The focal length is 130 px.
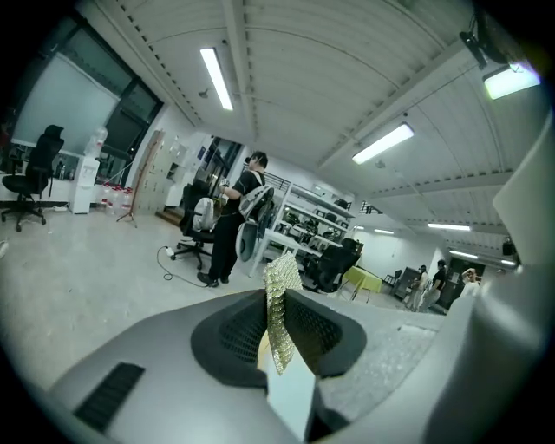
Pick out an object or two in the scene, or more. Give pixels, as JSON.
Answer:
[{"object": "cloth", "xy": [279, 321]}, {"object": "board", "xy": [290, 395]}]

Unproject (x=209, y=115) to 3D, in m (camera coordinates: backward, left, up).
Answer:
(-2.652, 1.753, 2.855)

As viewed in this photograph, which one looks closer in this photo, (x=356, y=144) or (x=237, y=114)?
(x=356, y=144)

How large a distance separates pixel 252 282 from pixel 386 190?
400.4 cm

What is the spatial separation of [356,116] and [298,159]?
79.59 inches

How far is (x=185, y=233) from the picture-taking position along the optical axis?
59.23 inches

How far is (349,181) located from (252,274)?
3582 millimetres

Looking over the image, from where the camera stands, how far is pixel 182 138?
2.79m

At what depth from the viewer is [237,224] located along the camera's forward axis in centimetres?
135.3

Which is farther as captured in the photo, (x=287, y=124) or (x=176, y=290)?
(x=287, y=124)

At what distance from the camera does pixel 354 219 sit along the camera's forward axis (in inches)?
133.26

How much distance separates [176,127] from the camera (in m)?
2.40

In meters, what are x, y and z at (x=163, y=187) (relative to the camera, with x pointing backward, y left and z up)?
(-2.510, 2.682, 0.873)

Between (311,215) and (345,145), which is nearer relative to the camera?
(345,145)

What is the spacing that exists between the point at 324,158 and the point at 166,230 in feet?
12.68

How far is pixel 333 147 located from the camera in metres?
2.48

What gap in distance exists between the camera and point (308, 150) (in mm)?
2974

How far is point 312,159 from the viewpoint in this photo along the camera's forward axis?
3.34m
